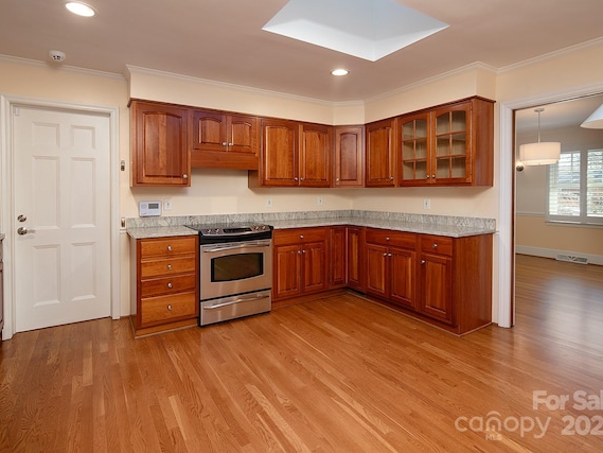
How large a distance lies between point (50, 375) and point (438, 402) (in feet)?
8.67

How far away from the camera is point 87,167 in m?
3.53

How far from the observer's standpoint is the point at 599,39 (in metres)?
2.75

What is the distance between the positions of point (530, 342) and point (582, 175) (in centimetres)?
486

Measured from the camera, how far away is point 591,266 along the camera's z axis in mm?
6045

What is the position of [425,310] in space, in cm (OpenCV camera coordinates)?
(122, 82, 352)

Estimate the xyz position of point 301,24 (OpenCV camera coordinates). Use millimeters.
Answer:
(0, -1572, 2805)

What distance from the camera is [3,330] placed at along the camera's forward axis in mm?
3154

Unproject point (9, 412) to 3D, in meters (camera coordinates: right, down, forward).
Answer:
(-1.71, 1.09, 2.11)

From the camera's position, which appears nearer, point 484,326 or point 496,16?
point 496,16

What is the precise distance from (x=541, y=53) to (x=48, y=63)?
4345 mm

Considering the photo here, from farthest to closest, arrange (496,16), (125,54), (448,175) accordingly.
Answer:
(448,175), (125,54), (496,16)

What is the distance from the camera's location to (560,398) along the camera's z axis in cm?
224

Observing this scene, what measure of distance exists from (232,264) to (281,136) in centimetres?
163

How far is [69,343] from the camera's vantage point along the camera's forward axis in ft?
10.2

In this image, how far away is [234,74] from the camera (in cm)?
359

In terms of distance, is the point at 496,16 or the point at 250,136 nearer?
the point at 496,16

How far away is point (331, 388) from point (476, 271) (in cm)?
188

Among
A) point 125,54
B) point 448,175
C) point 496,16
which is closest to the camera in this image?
point 496,16

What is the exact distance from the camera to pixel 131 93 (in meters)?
3.36

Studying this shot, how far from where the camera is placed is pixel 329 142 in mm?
4631

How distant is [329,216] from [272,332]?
2.07m

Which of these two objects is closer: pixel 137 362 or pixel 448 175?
pixel 137 362
